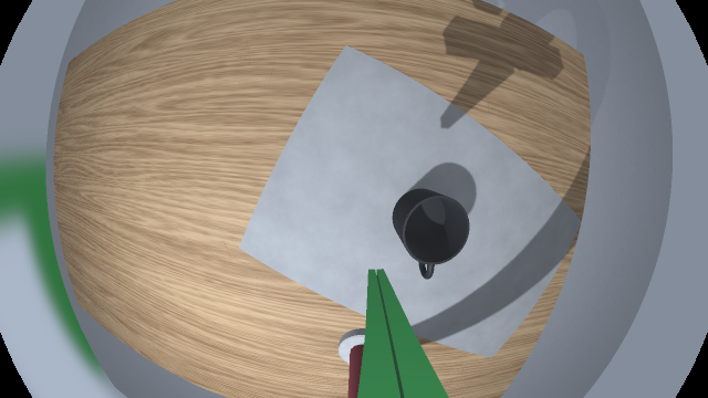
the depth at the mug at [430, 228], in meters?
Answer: 0.357 meters
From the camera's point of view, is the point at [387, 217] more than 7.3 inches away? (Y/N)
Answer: Y
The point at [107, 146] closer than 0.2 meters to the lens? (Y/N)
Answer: N
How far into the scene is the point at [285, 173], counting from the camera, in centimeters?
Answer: 35.2 centimeters
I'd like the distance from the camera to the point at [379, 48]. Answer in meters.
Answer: 0.323 meters
